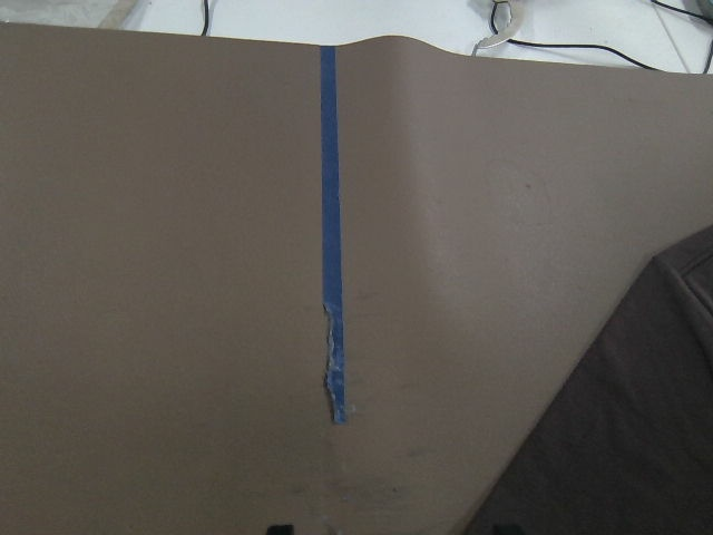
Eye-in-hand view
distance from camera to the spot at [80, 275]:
253 millimetres
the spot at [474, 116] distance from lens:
342 millimetres
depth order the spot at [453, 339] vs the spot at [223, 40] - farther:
the spot at [223, 40]
